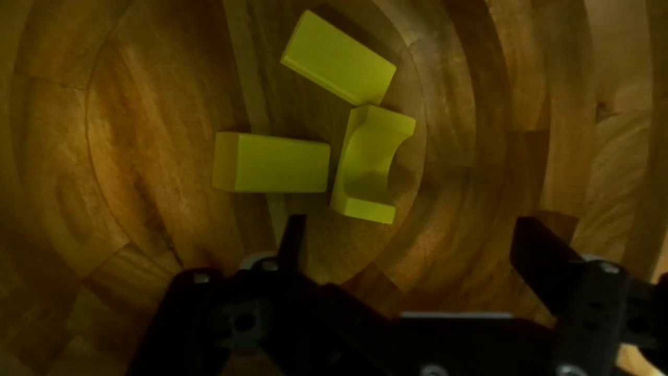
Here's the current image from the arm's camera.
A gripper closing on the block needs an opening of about 3.1 centimetres.
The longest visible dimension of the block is 6.0 centimetres.
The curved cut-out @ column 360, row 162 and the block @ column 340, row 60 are 5.8 centimetres apart.
